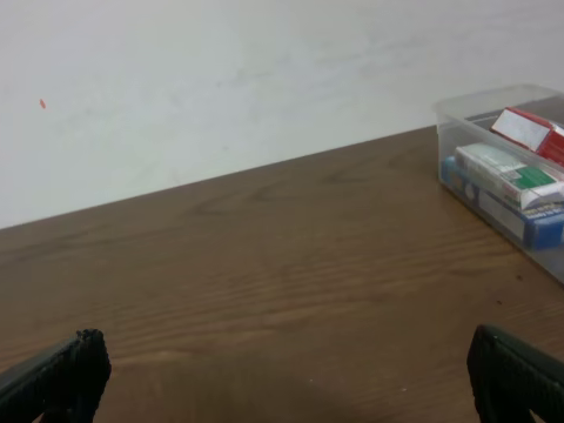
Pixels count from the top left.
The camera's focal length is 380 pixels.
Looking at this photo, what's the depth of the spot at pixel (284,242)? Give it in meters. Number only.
0.433
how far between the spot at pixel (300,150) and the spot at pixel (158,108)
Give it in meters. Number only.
0.230
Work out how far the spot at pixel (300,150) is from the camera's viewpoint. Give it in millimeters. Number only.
632
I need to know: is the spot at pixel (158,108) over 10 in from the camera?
yes
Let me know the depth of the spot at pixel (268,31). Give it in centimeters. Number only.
54.0
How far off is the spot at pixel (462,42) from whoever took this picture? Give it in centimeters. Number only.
59.9
